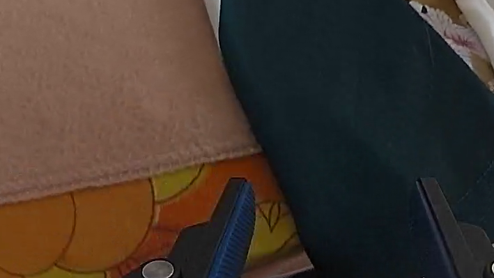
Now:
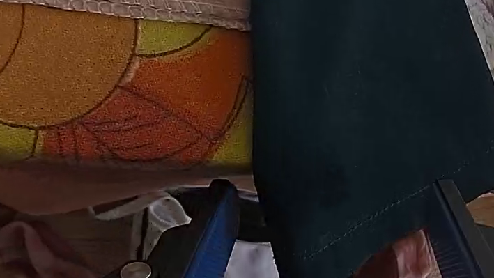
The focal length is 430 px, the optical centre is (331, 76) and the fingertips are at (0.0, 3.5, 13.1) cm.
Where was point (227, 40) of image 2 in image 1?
[219, 169]
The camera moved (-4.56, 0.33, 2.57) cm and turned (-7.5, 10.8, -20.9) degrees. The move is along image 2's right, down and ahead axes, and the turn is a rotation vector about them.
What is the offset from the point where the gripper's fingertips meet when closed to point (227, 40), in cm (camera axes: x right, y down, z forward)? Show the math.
In image 1: (219, 169)
Lens distortion: small
Without the rotation = (219, 169) rotated by (7.5, -10.8, 20.9) degrees = (113, 53)
Disparity in x = 113 - 227 = -114 px
Pixels from centre = 113 - 331 = -218 px
Depth = (focal length * move right - pixels from centre * move ahead) / disparity = (430 * (-4.56) - (-218) * 2.57) / (-114) = (-1960.8 - (-560.26)) / (-114) = -1400.54 / (-114) = 12.3 cm
Right of the camera = (x - centre x) * depth / focal length = (227 - 331) * 12.3 / 430 = -3.0 cm
Down from the camera = (y - centre y) * depth / focal length = (40 - 76) * 12.3 / 430 = -1.0 cm
From the fingertips = (right, down, depth) - fingertips = (-3.0, -1.0, 12.3) - (0.0, 3.5, 13.1) = (-3.0, -4.5, -0.8) cm
Would the fingertips close on that exact spot? no
